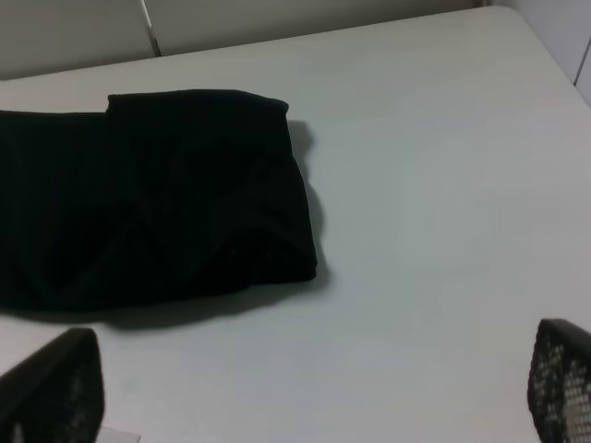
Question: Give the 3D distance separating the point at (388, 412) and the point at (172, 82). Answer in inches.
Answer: 17

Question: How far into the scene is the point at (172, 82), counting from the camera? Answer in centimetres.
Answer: 65

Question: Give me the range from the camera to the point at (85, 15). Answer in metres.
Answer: 0.65

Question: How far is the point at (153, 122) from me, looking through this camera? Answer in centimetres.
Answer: 49

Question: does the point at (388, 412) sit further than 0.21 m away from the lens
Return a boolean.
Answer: True

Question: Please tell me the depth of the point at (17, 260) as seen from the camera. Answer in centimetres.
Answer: 44

